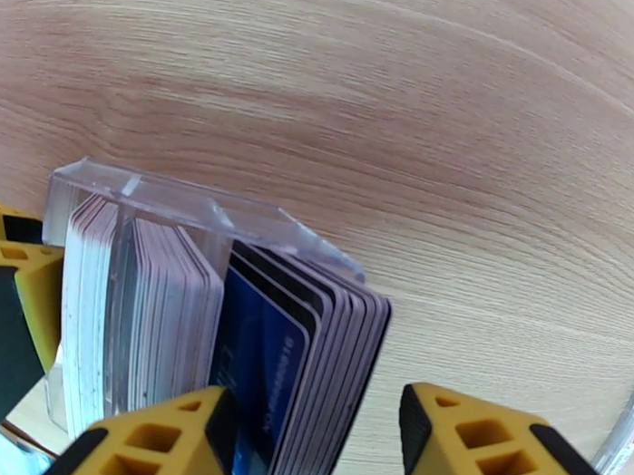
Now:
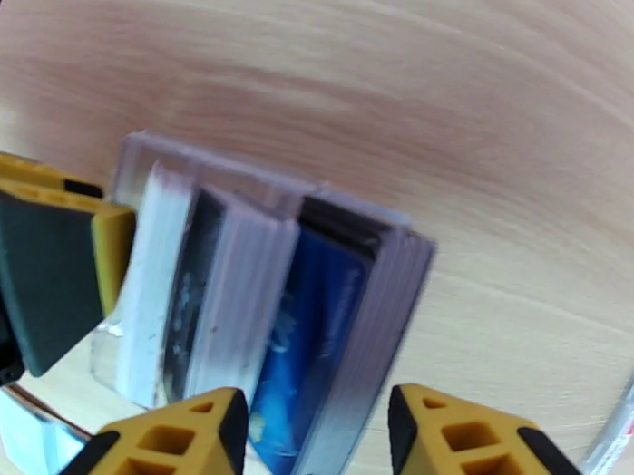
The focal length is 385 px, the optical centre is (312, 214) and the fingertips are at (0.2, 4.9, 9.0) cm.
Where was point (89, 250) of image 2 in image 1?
[17, 308]
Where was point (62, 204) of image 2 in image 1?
out of view
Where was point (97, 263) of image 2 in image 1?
[27, 320]
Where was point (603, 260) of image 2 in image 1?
[607, 269]
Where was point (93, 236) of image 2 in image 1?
[19, 293]
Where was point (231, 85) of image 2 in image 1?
[179, 97]
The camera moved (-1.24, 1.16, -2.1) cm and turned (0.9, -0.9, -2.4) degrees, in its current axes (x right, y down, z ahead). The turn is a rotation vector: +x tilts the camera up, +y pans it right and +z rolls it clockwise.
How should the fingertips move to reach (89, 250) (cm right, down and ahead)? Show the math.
Same point in image 1: (17, 308)
Lens distortion: too large to triangulate
Estimated depth ~ 9.8 cm
Right of the camera ~ -6.6 cm
Down from the camera ~ 1.1 cm
From the fingertips = (right, down, depth) - fingertips = (-6.6, 1.1, 9.8) - (0.2, 4.9, 9.0) = (-6.8, -3.8, 0.8) cm
Between the fingers? no
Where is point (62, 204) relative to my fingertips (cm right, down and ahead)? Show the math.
Same point in image 1: out of view, so can't triangulate
Estimated depth ~ 9.5 cm
Right of the camera ~ -7.5 cm
Down from the camera ~ -0.3 cm
From the fingertips = (right, down, depth) - fingertips = (-7.5, -0.3, 9.5) - (0.2, 4.9, 9.0) = (-7.7, -5.2, 0.5) cm
Between the fingers? no
